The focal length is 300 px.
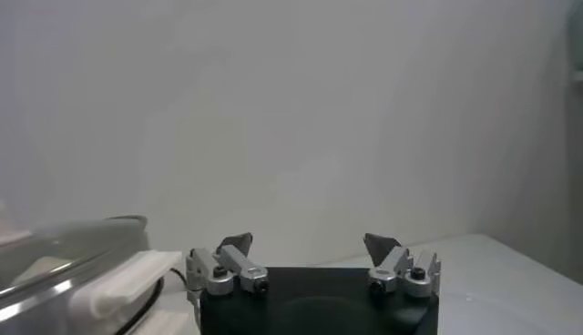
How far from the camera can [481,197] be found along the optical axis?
2.024 ft

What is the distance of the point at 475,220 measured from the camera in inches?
24.55

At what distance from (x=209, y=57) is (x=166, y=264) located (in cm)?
45.9

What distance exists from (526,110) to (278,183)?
0.52m

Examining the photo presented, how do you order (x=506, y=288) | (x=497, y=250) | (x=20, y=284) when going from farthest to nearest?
(x=497, y=250)
(x=506, y=288)
(x=20, y=284)

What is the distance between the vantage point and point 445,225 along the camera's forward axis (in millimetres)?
624

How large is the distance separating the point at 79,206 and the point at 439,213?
761 millimetres

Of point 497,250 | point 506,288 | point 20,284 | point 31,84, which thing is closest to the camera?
point 20,284

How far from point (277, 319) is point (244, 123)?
0.52 m

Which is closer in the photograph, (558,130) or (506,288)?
(506,288)

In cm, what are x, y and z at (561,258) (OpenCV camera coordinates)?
(57.6, 19.5, 64.0)

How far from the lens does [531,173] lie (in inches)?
24.15

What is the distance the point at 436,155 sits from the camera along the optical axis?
1.987ft

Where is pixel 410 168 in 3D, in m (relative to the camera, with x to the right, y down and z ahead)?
(0.236, 0.000, 0.608)

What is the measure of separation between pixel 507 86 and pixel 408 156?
24.0 cm

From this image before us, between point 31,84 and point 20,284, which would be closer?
point 20,284

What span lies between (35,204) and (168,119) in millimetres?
347

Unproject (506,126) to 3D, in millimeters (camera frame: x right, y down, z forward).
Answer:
(431, -87, 601)

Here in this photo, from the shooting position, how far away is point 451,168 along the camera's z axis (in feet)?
2.00

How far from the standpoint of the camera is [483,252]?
547 millimetres

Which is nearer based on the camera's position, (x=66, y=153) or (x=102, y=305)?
(x=102, y=305)

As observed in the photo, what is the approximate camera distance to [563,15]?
58.0 cm

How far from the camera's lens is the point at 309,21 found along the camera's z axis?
57.6 centimetres
